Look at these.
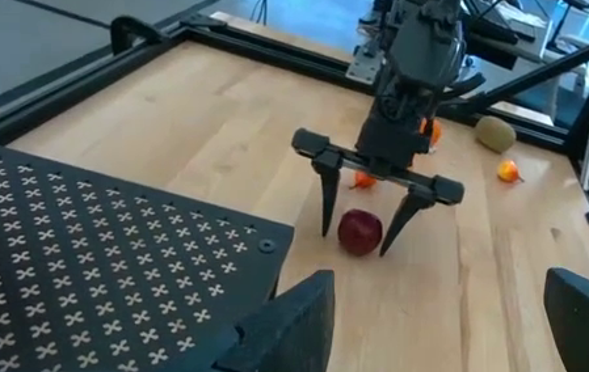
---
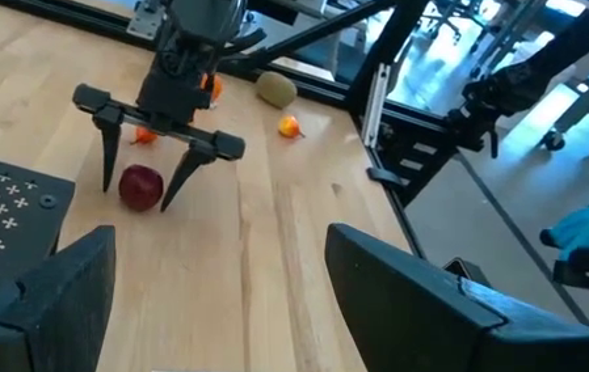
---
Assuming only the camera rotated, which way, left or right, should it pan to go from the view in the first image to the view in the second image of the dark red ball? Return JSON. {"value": "right"}
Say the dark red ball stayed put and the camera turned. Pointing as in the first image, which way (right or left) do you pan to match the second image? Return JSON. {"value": "right"}
